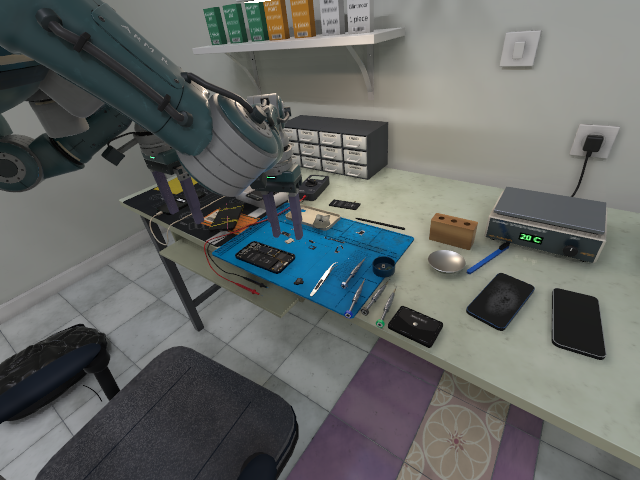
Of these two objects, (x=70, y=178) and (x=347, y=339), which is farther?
(x=70, y=178)

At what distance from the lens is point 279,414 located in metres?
0.775

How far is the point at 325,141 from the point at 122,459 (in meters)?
1.061

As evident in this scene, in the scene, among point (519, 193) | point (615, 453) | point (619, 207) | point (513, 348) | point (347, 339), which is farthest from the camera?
point (347, 339)

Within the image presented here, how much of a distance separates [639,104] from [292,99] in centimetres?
109.3

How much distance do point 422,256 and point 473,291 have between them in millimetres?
145

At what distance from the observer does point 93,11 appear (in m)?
0.225

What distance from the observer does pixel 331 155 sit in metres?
1.187

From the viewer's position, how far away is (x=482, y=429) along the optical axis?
1.136 meters

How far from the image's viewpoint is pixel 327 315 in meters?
1.639

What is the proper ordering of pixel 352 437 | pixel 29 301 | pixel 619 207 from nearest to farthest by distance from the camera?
pixel 619 207, pixel 352 437, pixel 29 301

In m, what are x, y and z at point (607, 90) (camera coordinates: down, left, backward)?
(-0.366, -0.704, -0.794)

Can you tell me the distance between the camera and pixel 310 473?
108.0 cm

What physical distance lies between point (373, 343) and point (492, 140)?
0.956m

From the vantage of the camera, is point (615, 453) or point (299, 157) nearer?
point (615, 453)

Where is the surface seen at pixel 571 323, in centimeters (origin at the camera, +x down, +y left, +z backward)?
(14.7, -44.2, -56.9)

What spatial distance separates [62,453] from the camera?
29.59 inches

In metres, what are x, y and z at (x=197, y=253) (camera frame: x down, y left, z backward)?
(0.045, 0.407, -1.076)

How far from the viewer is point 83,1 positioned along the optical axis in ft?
0.729

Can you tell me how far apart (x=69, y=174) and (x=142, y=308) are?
91.6 cm

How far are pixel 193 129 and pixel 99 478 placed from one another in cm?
82.9

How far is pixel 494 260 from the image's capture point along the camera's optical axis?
73.6 centimetres

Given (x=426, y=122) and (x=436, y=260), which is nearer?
(x=436, y=260)
